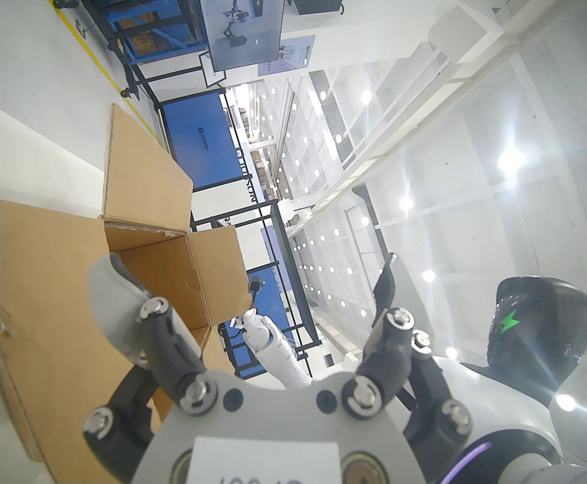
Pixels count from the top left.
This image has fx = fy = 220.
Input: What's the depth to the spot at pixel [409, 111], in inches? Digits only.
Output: 161.9
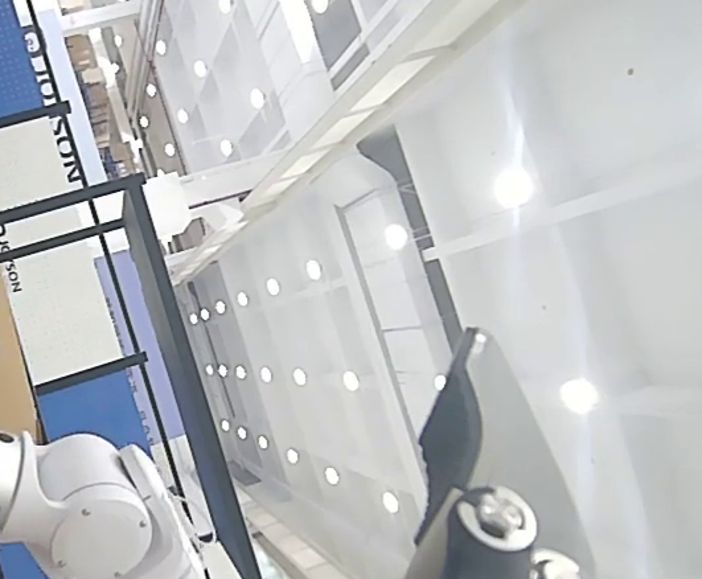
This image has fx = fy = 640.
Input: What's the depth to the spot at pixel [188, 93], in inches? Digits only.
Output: 233.1
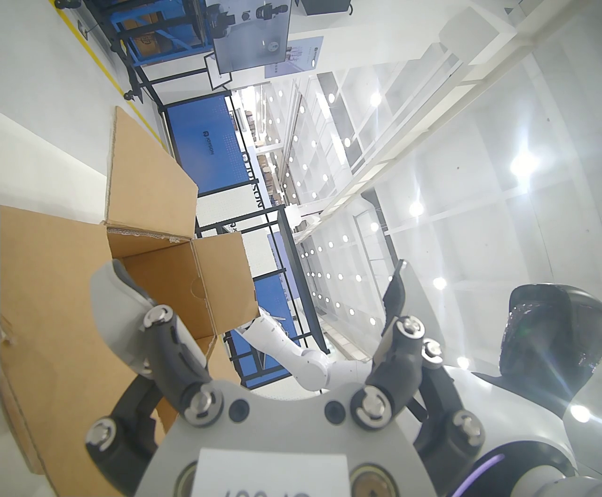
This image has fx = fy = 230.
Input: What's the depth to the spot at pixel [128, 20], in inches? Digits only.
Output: 74.9
